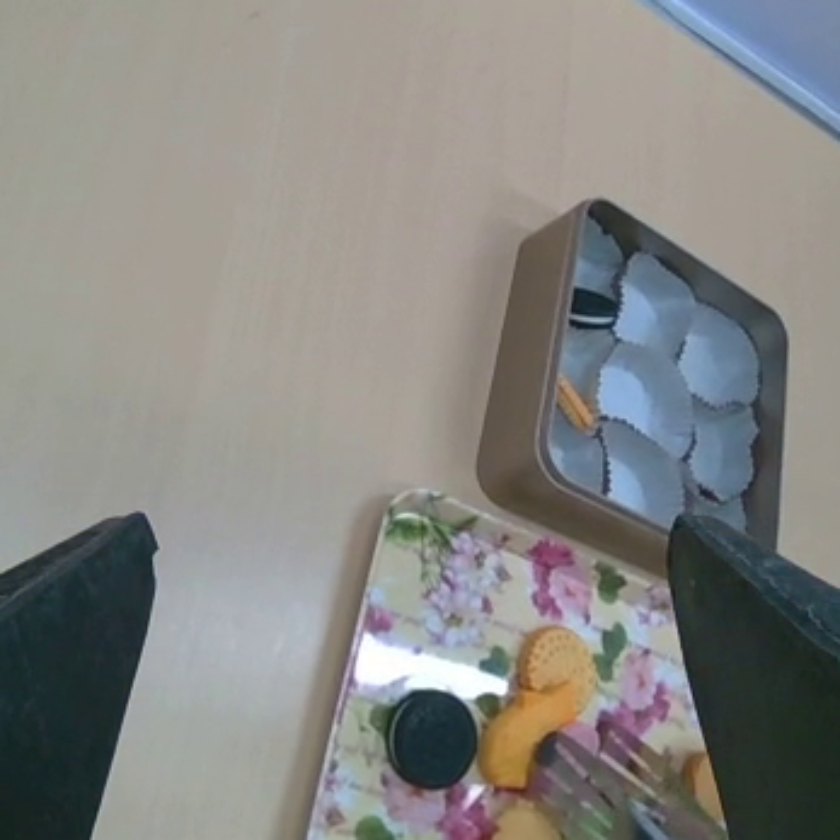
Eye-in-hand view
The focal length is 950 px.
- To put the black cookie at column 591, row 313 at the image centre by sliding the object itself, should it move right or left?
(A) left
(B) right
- (A) left
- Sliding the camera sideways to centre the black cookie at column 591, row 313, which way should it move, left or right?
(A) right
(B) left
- (A) right
